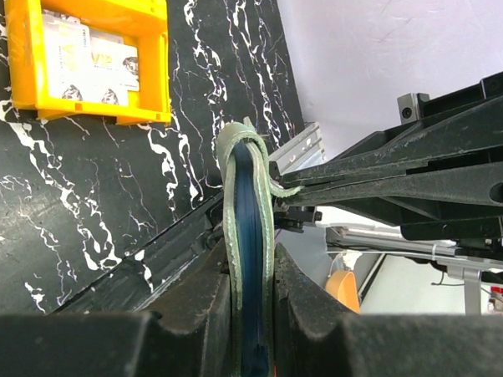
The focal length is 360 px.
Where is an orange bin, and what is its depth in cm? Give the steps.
Position in the image: (126, 14)
Opposite edges: (9, 58), (166, 58)
Apparent span = 166 - 9 = 157 px
Actual span ~ 16.4 cm
Distance = focal length * actual span / apparent span = 360 * 16.4 / 157 = 37.6 cm
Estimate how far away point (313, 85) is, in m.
0.767
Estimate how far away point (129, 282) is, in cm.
46.5
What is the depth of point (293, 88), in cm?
75.5
